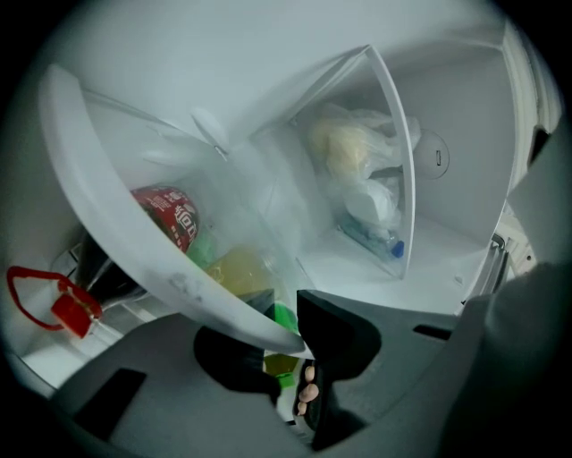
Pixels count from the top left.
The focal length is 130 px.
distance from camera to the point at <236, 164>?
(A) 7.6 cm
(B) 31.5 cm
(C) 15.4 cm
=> (B)
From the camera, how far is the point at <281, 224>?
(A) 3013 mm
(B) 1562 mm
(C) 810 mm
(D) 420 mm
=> (D)
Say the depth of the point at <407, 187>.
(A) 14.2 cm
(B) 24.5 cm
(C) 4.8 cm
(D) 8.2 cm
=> (A)
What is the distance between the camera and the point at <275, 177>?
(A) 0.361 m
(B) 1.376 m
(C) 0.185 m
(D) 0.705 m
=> (A)
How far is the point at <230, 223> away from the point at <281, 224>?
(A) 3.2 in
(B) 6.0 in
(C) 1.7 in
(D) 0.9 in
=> (B)
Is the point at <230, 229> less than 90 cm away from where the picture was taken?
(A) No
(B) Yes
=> (B)
